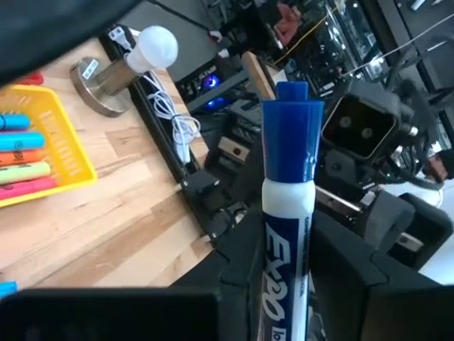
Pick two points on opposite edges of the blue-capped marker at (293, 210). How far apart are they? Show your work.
Actual span ~ 1.5 cm
Opposite edges: (262, 210), (313, 211)
Span in pixels = sqrt((313 - 262)**2 + (211 - 210)**2) = 51 px
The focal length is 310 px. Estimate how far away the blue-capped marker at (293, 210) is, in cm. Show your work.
Depth = focal length * actual span / span in pixels = 310 * 1.5 / 51 = 9.1 cm
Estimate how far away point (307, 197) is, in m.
0.091
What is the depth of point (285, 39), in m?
3.754
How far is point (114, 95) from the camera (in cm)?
48.8
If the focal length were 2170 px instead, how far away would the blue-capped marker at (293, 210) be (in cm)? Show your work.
Depth = focal length * actual span / span in pixels = 2170 * 1.5 / 51 = 63.8 cm
